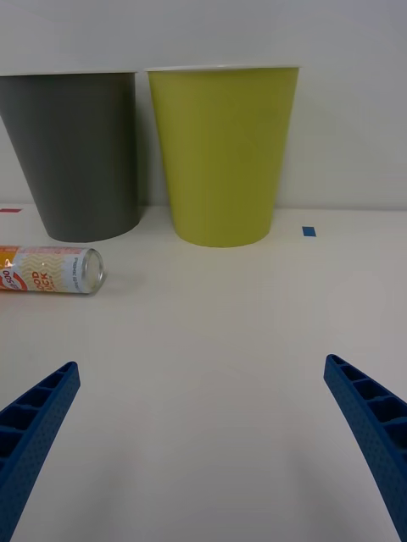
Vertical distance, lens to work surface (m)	0.222
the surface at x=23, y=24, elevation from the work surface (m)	0.295
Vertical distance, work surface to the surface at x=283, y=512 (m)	0.000
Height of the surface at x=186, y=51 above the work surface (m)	0.254
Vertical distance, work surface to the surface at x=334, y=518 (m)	0.000
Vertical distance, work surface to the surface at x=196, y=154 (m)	0.134
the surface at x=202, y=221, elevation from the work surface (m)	0.040
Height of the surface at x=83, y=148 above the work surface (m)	0.141
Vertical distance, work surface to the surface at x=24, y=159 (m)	0.129
